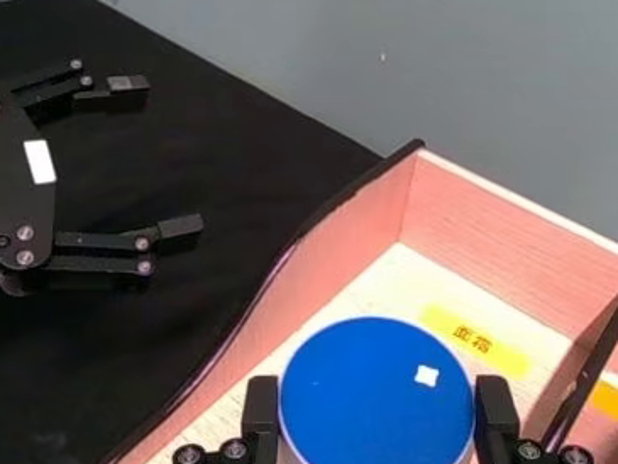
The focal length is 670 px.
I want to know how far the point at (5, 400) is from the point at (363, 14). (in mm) 346 mm
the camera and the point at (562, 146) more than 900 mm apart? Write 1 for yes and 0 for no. 0
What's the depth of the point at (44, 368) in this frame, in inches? 14.0 in
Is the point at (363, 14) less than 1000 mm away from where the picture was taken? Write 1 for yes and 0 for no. 1
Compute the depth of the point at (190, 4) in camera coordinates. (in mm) 620 mm
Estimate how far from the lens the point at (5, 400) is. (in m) 0.340 m
